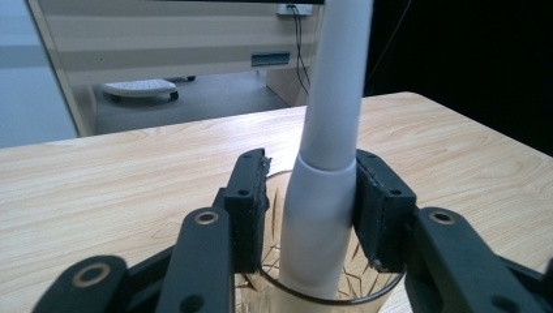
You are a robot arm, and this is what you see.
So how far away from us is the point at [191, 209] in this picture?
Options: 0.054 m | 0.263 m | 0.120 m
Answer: 0.263 m
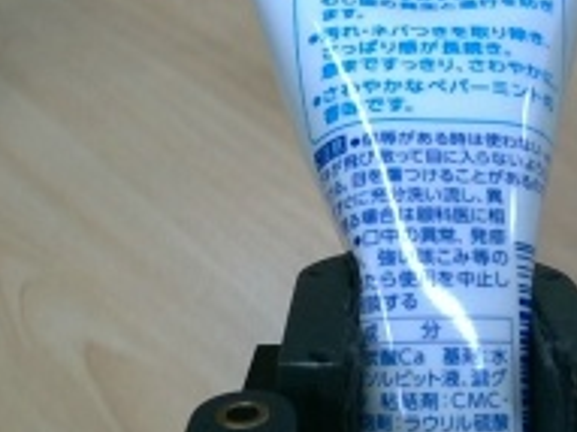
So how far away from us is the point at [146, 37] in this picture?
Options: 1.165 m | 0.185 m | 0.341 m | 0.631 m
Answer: 0.341 m
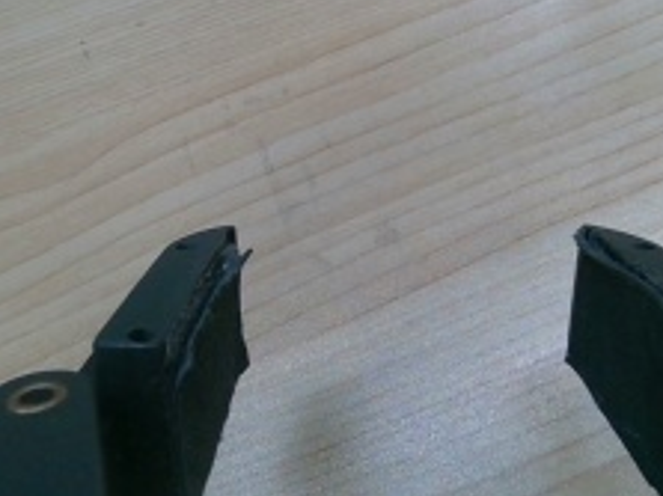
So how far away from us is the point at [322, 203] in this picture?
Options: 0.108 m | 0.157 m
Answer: 0.157 m
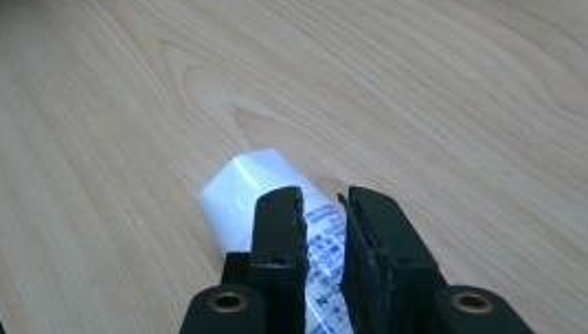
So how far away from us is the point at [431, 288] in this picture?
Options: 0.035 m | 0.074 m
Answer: 0.074 m
